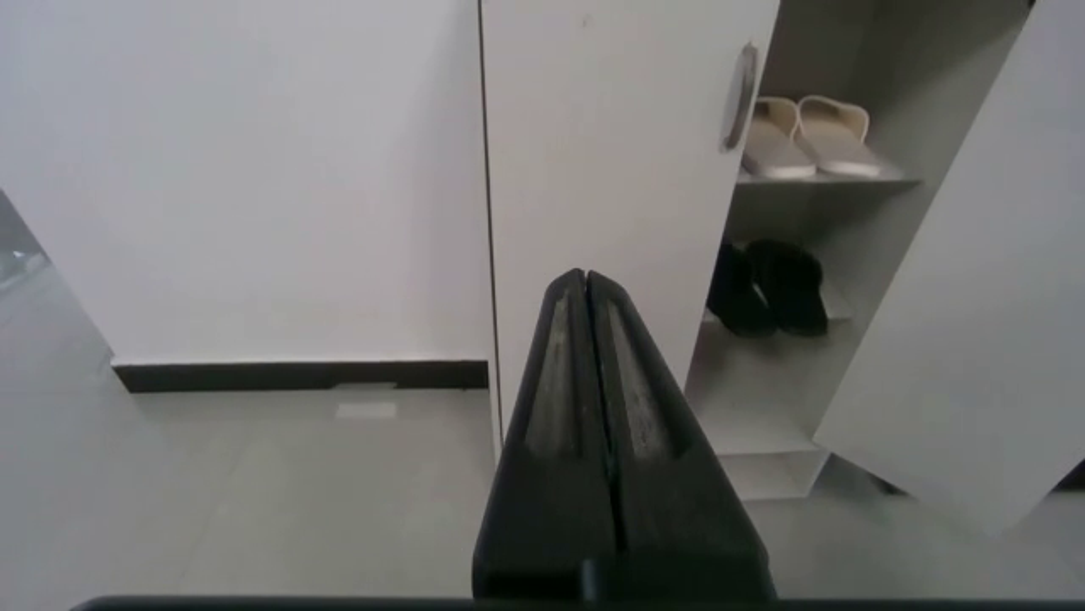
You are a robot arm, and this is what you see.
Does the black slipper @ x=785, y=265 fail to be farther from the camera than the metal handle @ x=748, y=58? No.
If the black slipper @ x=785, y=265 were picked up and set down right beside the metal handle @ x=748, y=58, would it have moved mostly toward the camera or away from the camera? Toward the camera.
